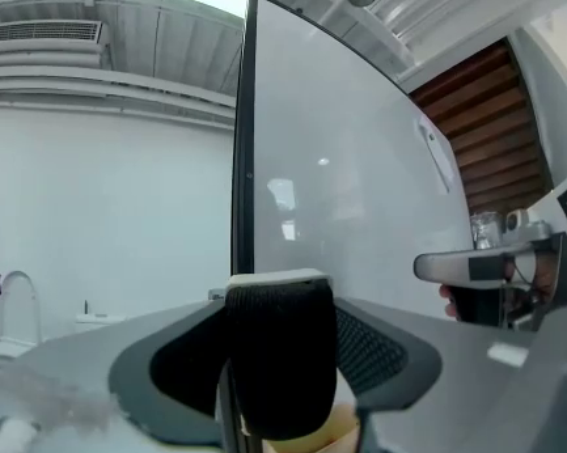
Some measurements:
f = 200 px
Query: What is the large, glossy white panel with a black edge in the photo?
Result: A whiteboard
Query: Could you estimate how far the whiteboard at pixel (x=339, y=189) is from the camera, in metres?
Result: 0.27 m
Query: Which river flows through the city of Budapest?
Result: The Danube flows through the city of Budapest.
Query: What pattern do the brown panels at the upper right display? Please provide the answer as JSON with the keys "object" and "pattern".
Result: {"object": "brown panels", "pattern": "parallel slats"}
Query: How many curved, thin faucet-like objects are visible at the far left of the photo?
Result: There is one curved, thin faucet-like object at the far left.
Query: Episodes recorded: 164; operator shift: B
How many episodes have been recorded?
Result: 164 episodes
